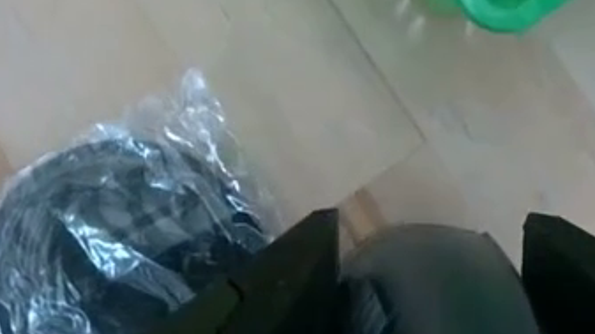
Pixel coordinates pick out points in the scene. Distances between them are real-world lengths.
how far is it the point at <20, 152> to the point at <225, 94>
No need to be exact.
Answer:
2 in.
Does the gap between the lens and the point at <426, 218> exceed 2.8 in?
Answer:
Yep.
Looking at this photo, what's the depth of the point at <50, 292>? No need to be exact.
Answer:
6 in.
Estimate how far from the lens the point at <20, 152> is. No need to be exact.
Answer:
6 in.
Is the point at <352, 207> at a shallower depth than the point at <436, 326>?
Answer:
Nope.
